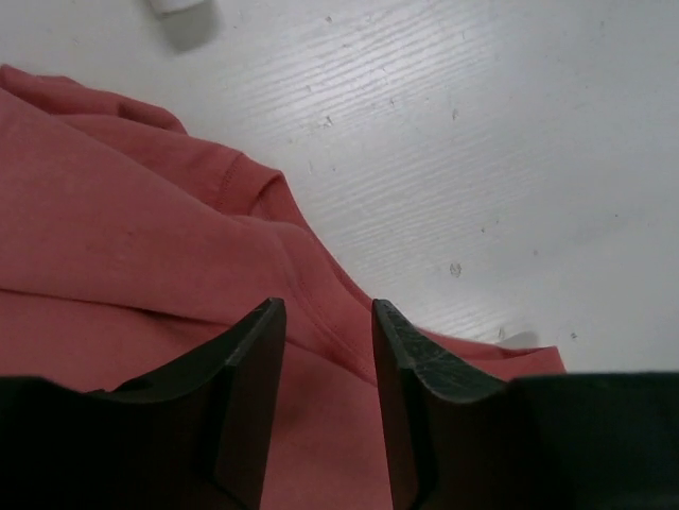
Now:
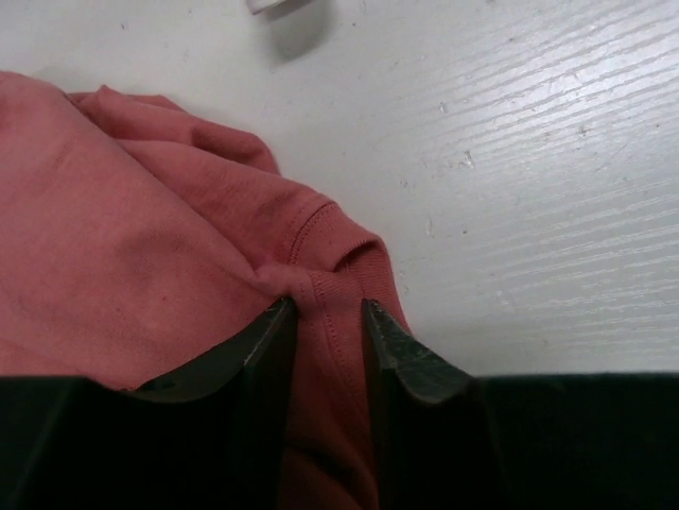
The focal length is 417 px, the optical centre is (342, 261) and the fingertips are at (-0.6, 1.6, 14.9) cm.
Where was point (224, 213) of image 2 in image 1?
[162, 167]
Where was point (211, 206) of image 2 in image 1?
[150, 163]
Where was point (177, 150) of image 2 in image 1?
[110, 121]
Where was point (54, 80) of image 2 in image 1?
out of view
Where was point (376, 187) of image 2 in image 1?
[269, 144]
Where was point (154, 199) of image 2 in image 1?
[108, 159]
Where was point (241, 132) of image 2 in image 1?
[156, 107]
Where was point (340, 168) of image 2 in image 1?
[239, 132]
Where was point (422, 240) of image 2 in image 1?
[307, 176]
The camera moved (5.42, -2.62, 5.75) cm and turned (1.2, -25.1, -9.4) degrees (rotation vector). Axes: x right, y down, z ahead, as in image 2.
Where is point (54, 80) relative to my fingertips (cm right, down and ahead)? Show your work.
Match in image 1: out of view, so can't triangulate
Estimated depth ≈ 21.2 cm
Right of the camera ≈ -14.9 cm
Down from the camera ≈ -9.3 cm
Offset = (right, down, depth) - fingertips = (-14.9, -9.3, 21.2) - (-0.6, 1.6, 14.9) = (-14.3, -10.9, 6.3) cm
Between the fingers? no
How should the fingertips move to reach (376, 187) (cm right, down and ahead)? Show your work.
Match in image 1: (269, 144)
Lens distortion: small
With the camera's turn undone = (269, 144) rotated by (-1.2, 25.1, 9.4) degrees = (474, 155)
Shift in x = 474 - 376 = 98 px
Pixels from centre = 474 - 342 = 132 px
Depth = (focal length × move right - pixels from centre × move ahead) / shift = (417 × 5.42 - 132 × 5.75) / 98 = (2260.14 - 759) / 98 = 1501.14 / 98 = 15.3 cm
Right of the camera = (x - centre x) × depth / focal length = (376 - 342) × 15.3 / 417 = 1.2 cm
Down from the camera = (y - centre y) × depth / focal length = (187 - 261) × 15.3 / 417 = -2.7 cm
Offset = (right, down, depth) - fingertips = (1.2, -2.7, 15.3) - (-0.6, 1.6, 14.9) = (1.8, -4.3, 0.4) cm
Between the fingers? no
